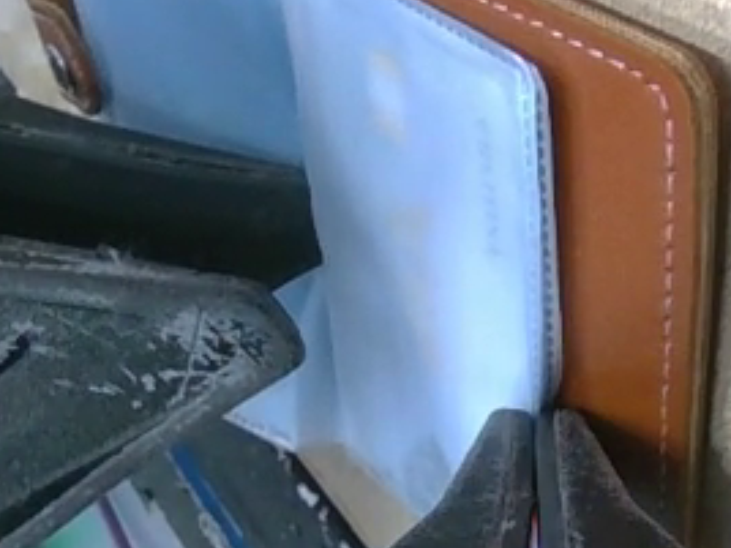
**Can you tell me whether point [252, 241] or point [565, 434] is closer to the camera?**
point [565, 434]

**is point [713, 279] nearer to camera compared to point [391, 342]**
Yes.

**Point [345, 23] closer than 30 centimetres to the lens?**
Yes.

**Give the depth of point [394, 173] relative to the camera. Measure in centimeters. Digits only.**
15.7

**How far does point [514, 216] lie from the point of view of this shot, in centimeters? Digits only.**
13.4

